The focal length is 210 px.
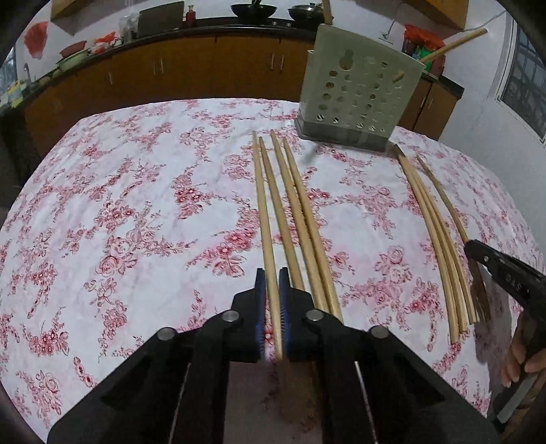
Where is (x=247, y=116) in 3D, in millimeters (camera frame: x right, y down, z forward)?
(-34, -146, 266)

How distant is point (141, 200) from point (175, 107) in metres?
0.205

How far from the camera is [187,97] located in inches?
45.26

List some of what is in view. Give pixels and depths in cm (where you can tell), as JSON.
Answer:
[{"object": "dark countertop", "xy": [212, 29]}, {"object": "red bowl", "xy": [73, 51]}, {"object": "white tablecloth", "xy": [136, 212], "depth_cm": 15.0}, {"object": "window", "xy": [526, 85]}]

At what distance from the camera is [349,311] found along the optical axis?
123 mm

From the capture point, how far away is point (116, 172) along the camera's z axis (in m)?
0.175

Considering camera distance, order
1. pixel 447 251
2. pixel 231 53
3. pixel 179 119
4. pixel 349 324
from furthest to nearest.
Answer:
pixel 231 53
pixel 179 119
pixel 447 251
pixel 349 324

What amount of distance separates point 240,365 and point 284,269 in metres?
0.063

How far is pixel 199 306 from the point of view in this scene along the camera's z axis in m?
0.115

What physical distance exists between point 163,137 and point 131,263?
6.55 inches

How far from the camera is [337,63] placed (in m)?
0.162

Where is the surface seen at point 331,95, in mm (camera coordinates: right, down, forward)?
(65, -140, 197)

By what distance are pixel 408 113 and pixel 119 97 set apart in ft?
7.238

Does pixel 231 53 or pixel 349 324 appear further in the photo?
pixel 231 53

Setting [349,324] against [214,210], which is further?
[214,210]

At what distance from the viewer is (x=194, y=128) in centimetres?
23.6

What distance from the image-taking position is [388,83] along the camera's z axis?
0.175 meters

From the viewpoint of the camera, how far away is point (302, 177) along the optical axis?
0.198 meters
